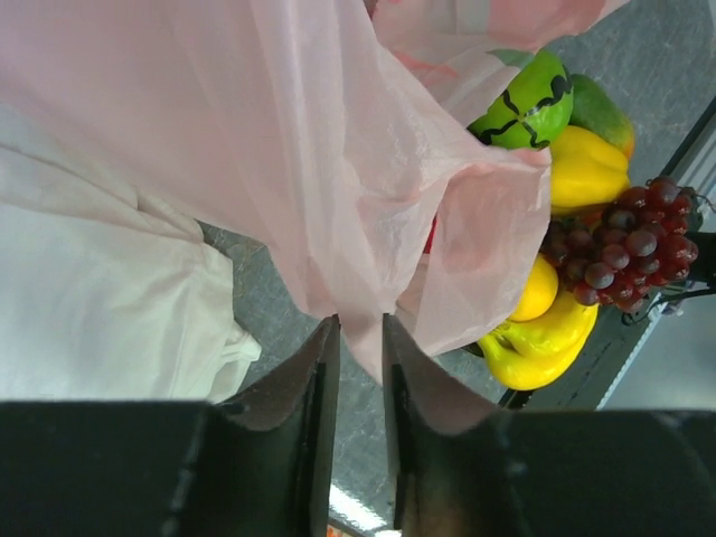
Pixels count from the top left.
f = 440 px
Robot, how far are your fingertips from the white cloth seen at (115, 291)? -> 0.159m.
